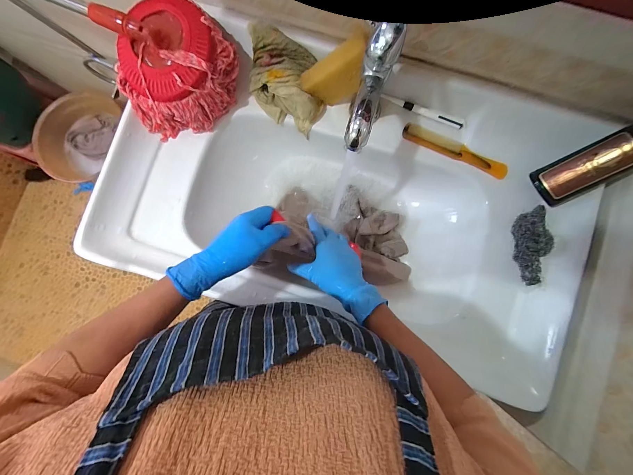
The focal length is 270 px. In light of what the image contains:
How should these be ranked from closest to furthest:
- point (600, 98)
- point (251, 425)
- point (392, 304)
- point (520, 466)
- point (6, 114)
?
1. point (251, 425)
2. point (520, 466)
3. point (600, 98)
4. point (392, 304)
5. point (6, 114)

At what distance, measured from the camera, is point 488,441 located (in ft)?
0.793

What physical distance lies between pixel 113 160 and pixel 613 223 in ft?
2.793

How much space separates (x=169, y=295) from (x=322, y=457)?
25.9 centimetres

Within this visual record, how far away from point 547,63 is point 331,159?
37.3cm

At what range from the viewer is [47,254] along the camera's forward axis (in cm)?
140.5

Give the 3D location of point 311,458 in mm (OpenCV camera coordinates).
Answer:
(-3, 117, 143)

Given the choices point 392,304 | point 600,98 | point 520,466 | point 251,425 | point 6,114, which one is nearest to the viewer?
point 251,425

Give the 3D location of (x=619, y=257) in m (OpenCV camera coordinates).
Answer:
(0.469, 0.030, 0.417)

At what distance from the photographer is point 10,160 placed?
1.341 meters

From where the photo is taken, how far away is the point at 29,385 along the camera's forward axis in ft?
0.786

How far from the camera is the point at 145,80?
1.440 feet

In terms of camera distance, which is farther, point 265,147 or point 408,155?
point 265,147

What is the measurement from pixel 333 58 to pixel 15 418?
21.03 inches

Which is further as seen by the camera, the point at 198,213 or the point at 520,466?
the point at 198,213

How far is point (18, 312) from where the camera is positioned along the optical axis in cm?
137.9

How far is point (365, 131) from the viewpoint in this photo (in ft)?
1.163

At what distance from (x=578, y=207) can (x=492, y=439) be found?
16.18 inches

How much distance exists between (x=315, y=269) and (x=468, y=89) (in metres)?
0.384

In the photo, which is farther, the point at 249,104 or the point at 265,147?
the point at 265,147

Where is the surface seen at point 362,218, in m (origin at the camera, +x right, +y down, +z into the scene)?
(0.102, -0.043, 0.597)

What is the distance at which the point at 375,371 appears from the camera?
0.195 meters

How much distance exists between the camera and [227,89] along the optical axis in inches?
19.08
